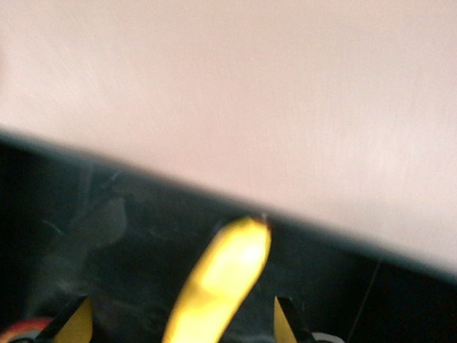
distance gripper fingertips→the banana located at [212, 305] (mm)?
42 millimeters
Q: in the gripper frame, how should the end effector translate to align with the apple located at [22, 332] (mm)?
112 millimeters left, 34 millimeters down
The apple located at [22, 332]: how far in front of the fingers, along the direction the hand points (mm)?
43 millimeters
